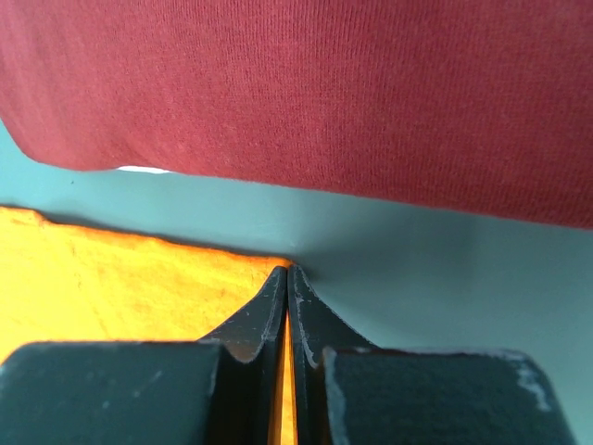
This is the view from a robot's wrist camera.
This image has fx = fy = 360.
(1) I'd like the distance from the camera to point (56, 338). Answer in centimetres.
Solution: 27.6cm
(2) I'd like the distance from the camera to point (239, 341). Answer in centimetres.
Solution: 7.7cm
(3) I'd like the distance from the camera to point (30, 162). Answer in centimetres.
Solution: 23.5cm
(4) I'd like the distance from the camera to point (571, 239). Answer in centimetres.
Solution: 10.3cm
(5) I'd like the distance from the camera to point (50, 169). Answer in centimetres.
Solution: 22.5cm
